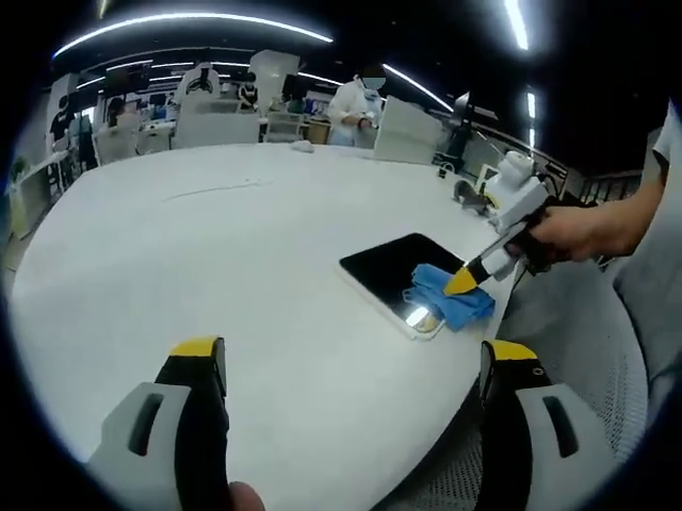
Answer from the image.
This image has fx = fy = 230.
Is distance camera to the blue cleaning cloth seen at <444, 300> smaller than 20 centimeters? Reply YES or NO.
NO
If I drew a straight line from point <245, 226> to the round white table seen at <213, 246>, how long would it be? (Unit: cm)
about 7.9 centimeters
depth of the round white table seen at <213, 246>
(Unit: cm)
about 29.6 centimeters
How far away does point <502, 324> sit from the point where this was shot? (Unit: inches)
about 11.8 inches
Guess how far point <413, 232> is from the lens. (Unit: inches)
about 18.9 inches
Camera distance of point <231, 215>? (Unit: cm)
about 38.1 centimeters
